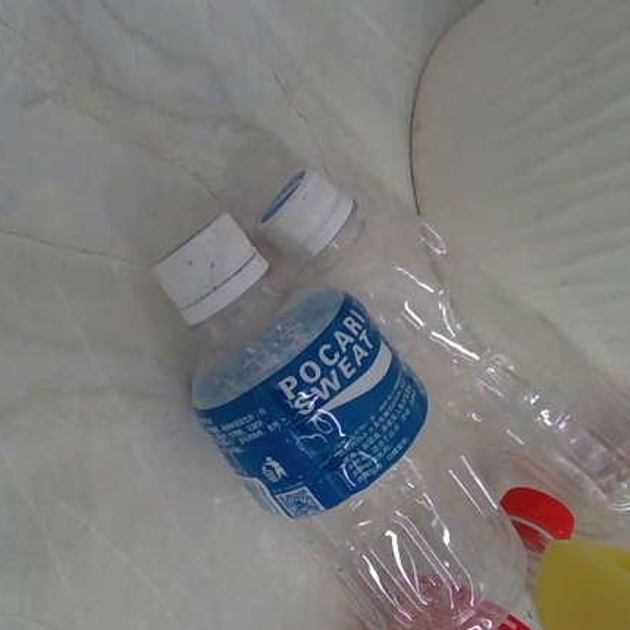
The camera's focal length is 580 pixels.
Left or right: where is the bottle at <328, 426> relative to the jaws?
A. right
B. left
A. right

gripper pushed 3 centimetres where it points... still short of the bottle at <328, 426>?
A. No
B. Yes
B. Yes

